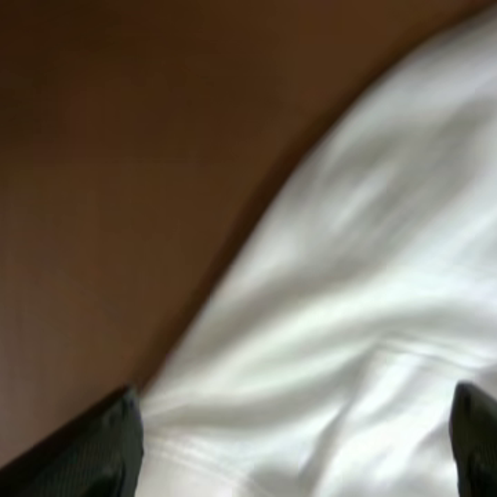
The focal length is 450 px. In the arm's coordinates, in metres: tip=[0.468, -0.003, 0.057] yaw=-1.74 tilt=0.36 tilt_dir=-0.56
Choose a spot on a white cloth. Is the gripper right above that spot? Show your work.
White cloth: at (493, 246)
Spot straight below the gripper: (272, 322)
Error right in the image ≈ 0.083 m
Error up in the image ≈ 0.026 m
Image right, in the arm's axes = (cos(yaw), sin(yaw)) = (cos(-1.74), sin(-1.74)) = (-0.168, -0.986)
Image up, in the arm's axes = (-sin(yaw), cos(yaw)) = (0.986, -0.168)
Move = error right × image right + error up × image up = 0.083 × (-0.168, -0.986) + 0.026 × (0.986, -0.168) = (0.012, -0.086) m
Goal = tip + move = (0.468, -0.003) + (0.012, -0.086) = (0.480, -0.089) m
Distance to move = √(0.012² + (-0.086)²) = 0.087 m
Lined up (within 0.02 m)? 0.087 ≥ 0.02, so no
